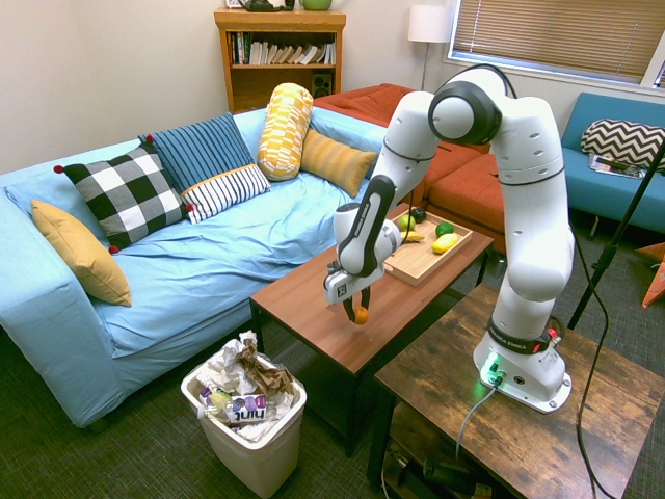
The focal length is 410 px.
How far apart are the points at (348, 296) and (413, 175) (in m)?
0.41
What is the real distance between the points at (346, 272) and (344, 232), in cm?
12.0
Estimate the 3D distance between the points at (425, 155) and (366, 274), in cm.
29.7
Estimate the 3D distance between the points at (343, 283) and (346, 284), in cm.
1.3
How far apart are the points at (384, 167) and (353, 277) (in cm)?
35.8
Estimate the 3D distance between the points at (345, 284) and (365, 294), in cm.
9.9
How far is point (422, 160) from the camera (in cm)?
84.2
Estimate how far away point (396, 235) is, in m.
1.00
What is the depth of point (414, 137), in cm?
81.1
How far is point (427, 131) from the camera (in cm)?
80.1
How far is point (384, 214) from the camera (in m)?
0.87
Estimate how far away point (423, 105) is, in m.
0.78
